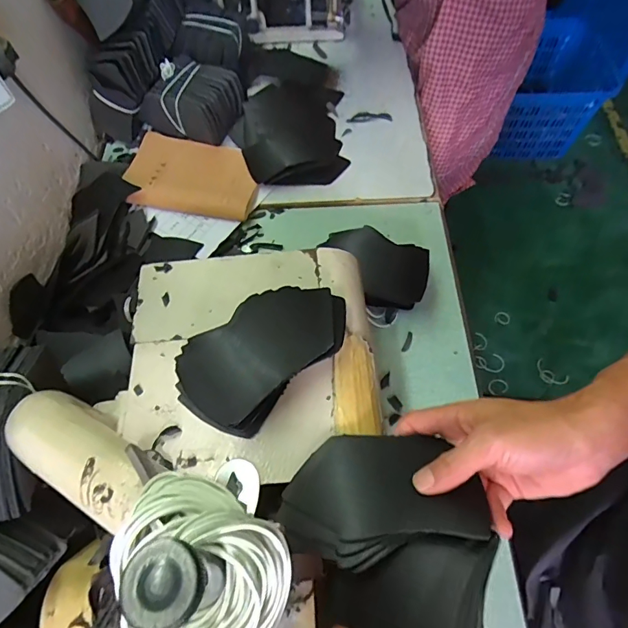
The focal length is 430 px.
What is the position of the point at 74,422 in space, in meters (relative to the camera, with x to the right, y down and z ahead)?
(-0.142, 0.064, 0.258)

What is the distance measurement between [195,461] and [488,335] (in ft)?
4.328

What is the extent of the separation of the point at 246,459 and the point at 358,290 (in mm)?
191

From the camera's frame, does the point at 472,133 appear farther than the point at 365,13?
No

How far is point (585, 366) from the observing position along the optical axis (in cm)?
139.9

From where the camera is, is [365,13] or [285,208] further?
[365,13]

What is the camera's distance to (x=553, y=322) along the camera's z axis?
1.501 meters

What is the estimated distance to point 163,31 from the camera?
0.748 m

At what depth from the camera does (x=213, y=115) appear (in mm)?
699

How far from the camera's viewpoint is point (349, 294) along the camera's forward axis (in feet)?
1.364

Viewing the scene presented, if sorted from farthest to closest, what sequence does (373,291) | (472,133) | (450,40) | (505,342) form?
(505,342), (472,133), (450,40), (373,291)

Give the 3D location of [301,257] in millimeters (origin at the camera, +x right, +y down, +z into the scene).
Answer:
(-13, -57, 439)

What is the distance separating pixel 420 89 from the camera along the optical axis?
85.8cm

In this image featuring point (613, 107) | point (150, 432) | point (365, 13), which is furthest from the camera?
point (613, 107)

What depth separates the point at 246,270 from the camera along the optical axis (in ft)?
1.424

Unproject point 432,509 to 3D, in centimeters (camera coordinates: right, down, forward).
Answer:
(8.1, 13.3, 29.5)

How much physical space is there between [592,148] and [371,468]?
2294 mm

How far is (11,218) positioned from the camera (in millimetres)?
534

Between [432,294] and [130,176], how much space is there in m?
0.498

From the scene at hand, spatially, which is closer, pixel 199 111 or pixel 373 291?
pixel 373 291

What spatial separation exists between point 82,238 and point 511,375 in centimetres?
127.4

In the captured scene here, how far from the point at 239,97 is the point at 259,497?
65.7cm

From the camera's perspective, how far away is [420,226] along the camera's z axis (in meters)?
0.639
